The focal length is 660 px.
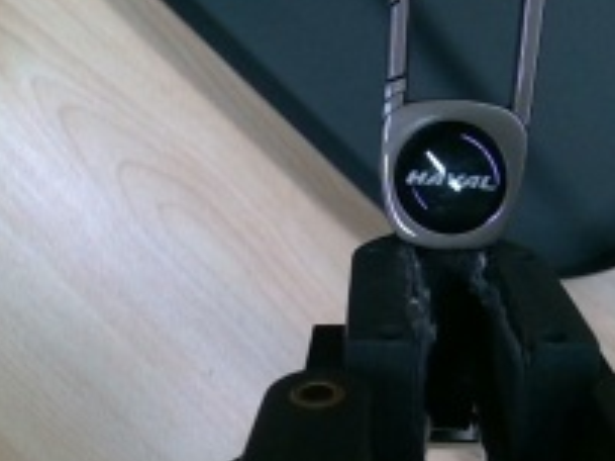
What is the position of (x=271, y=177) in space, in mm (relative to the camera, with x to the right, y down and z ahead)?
(-13, -20, 256)

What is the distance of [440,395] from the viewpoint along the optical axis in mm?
91

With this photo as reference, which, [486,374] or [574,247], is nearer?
[486,374]

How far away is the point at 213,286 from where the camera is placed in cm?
25.8

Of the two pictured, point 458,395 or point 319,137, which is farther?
point 319,137

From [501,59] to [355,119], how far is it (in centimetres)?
6.0

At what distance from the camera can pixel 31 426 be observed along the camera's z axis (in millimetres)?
263

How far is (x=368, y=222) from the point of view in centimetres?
25.2

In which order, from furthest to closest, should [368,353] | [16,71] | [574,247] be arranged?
[16,71], [574,247], [368,353]

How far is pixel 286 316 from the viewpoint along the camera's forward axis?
0.255 meters

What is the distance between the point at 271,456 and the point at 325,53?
8.25 inches

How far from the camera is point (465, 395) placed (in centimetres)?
9.1

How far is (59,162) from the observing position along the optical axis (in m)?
0.263

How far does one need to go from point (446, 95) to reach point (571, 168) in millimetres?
55

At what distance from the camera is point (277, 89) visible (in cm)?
25.4

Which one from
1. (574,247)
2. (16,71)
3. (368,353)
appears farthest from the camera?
(16,71)

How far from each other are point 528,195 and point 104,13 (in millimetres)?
174

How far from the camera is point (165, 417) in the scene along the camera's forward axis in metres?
0.258

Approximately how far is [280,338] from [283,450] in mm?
193

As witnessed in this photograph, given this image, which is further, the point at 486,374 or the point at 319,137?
the point at 319,137

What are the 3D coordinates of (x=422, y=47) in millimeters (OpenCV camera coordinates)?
(44, -69, 249)

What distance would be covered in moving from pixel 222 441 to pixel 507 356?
19.9 cm

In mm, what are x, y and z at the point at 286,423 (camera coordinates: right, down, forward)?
(-2, 20, 68)
